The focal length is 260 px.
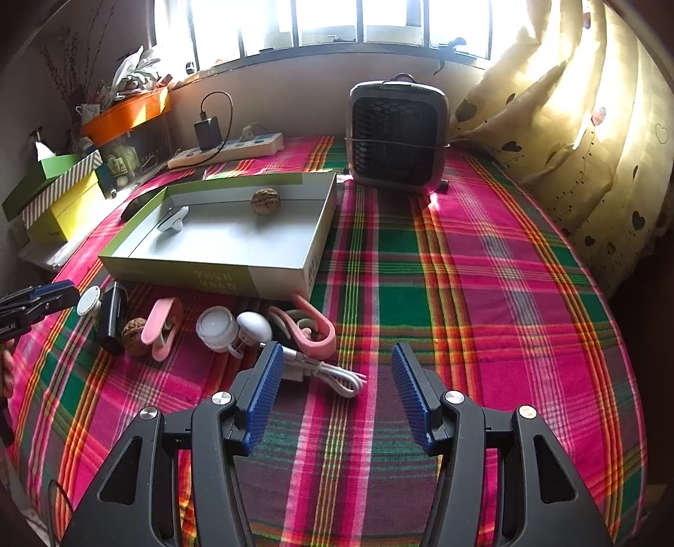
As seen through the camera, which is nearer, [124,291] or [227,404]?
[227,404]

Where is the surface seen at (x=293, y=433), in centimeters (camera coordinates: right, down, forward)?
(-2.3, 8.3, 12.5)

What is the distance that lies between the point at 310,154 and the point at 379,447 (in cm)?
43.8

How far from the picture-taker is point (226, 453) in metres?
0.055

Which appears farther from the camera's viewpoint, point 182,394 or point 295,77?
point 295,77

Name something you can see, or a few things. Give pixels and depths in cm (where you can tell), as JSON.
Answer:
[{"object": "small round white container", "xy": [217, 326], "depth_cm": 15.5}, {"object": "white cable", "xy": [329, 375]}, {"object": "small heater", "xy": [398, 135], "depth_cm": 24.2}]

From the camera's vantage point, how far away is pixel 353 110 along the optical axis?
243 millimetres

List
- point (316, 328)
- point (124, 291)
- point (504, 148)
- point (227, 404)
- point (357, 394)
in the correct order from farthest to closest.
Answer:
point (504, 148) → point (124, 291) → point (316, 328) → point (357, 394) → point (227, 404)

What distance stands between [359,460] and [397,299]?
4.51 inches

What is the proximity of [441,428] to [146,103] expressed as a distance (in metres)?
0.751

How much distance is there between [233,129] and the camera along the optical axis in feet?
1.782

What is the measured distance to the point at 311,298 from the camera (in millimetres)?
190

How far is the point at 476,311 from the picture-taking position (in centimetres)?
17.3

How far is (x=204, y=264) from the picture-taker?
0.173 meters

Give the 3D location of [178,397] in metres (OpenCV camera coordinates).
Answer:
(-0.104, 0.076, 0.137)

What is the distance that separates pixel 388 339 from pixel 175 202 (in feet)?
1.095

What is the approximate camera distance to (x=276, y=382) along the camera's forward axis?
0.342ft

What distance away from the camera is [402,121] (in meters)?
0.230
